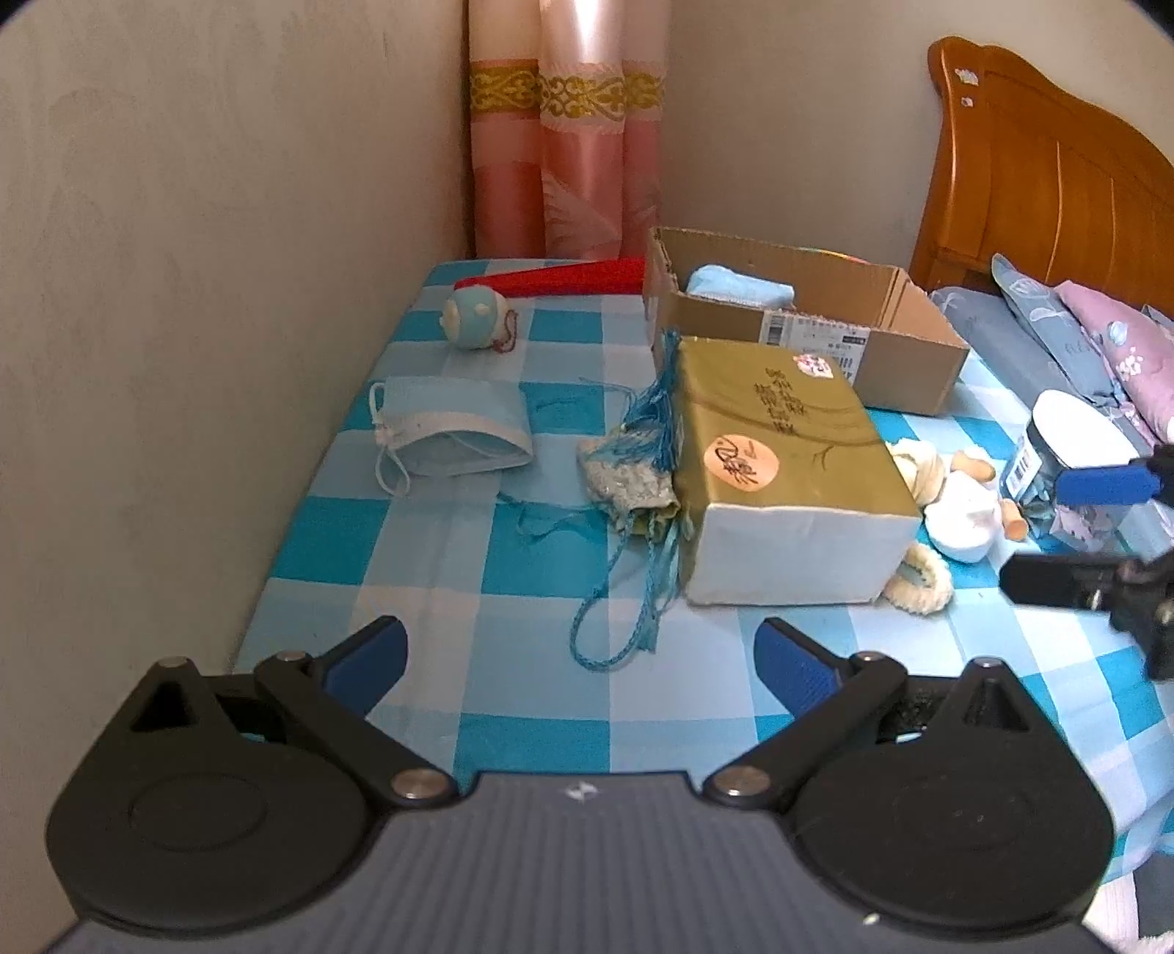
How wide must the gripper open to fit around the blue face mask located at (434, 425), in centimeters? 5.3 cm.
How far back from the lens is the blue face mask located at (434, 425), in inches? 10.4 in.
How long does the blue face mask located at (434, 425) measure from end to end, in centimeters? 8.1 cm.
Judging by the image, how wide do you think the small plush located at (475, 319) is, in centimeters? 5.3 cm.
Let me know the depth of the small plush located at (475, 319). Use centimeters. 35.6 cm.
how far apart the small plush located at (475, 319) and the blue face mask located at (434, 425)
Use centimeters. 12.5 cm.
